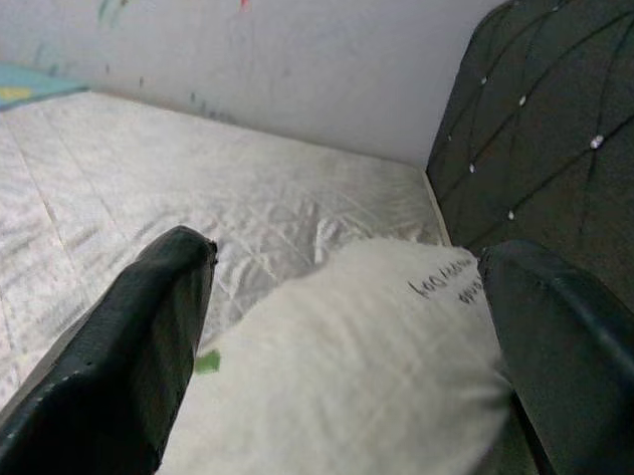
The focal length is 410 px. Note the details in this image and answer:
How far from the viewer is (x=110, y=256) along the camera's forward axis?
685mm

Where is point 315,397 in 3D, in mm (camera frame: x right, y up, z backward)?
(-1, -133, -343)

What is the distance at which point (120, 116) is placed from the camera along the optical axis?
1235 millimetres

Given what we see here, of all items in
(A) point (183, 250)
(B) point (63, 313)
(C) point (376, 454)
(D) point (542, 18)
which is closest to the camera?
(A) point (183, 250)

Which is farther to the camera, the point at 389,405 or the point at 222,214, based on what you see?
the point at 222,214

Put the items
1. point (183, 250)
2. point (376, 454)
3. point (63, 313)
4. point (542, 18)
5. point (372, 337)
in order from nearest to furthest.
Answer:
point (183, 250) → point (376, 454) → point (372, 337) → point (63, 313) → point (542, 18)

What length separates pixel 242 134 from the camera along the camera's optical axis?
1.311 meters

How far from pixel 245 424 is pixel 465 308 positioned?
0.916 ft

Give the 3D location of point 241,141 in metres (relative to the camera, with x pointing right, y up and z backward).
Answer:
(-0.230, 0.295, -1.249)

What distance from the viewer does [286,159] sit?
3.934 feet

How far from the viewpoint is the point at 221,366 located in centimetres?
38.3

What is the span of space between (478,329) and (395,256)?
162 millimetres

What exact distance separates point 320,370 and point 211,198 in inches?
25.01

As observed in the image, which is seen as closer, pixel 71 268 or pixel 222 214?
pixel 71 268

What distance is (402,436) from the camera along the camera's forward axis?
1.079 feet

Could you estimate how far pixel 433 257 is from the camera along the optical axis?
0.576 meters

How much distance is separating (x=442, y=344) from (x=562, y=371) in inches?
14.33

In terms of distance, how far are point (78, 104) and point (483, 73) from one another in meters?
1.164

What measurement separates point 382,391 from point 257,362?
11.5cm

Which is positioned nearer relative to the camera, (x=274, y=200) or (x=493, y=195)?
(x=493, y=195)

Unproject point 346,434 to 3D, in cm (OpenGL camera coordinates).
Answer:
(2.3, -15.3, -32.0)

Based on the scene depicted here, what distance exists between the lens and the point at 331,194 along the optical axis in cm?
105.2

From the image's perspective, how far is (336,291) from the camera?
18.54 inches
